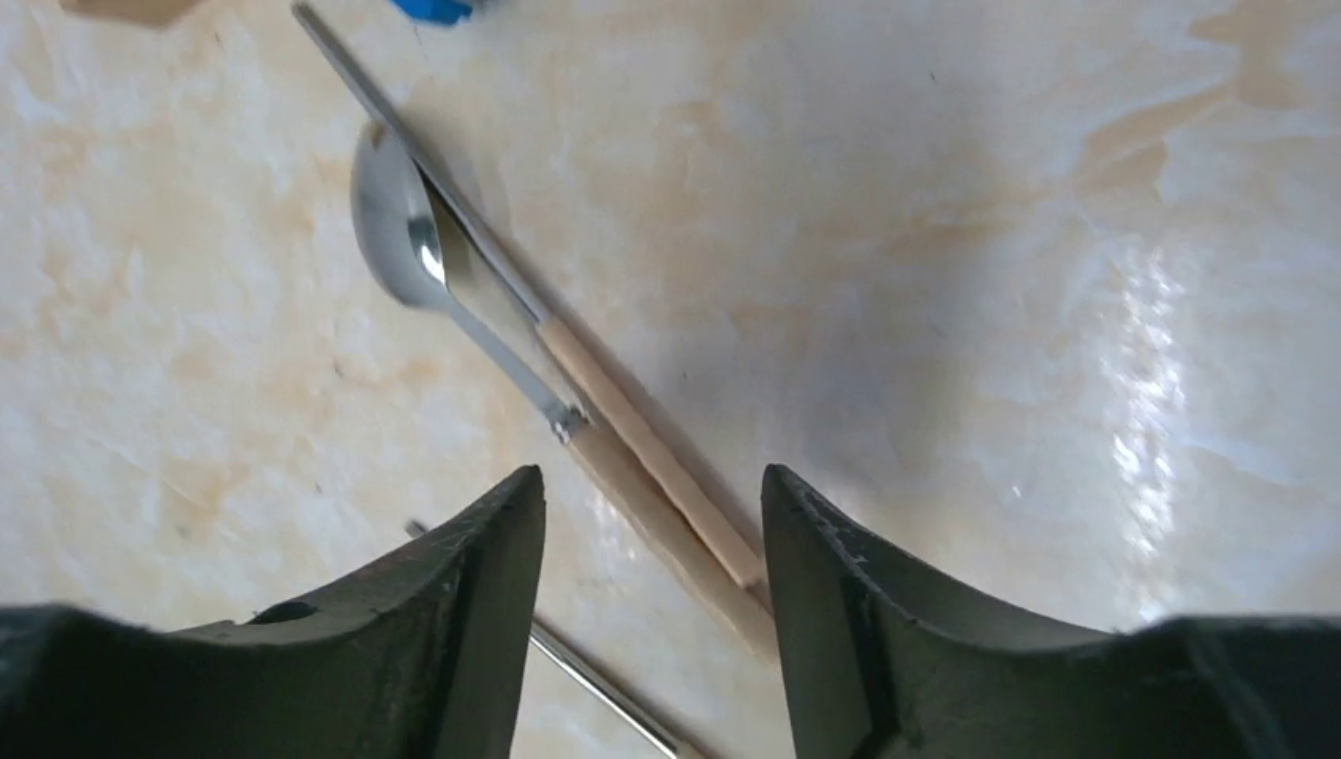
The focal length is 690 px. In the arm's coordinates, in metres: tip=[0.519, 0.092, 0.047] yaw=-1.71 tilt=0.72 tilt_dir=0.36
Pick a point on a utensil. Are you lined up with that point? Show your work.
Utensil: pixel (718, 536)
Spot straight below the gripper: (687, 448)
Offset right in the picture ≈ 0.009 m
Offset up in the picture ≈ -0.021 m
Picture right, in the arm's axes = (cos(yaw), sin(yaw)) = (cos(-1.71), sin(-1.71)) = (-0.139, -0.990)
Picture up, in the arm's axes = (-sin(yaw), cos(yaw)) = (0.990, -0.139)
Move = offset right × picture right + offset up × picture up = 0.009 × (-0.139, -0.990) + (-0.021) × (0.990, -0.139) = (-0.022, -0.006) m
New position = tip + move = (0.519, 0.092) + (-0.022, -0.006) = (0.497, 0.086) m
Length of the move = √((-0.022)² + (-0.006)²) = 0.023 m
Lined up (within 0.02 m)? 0.023 ≥ 0.02, so no
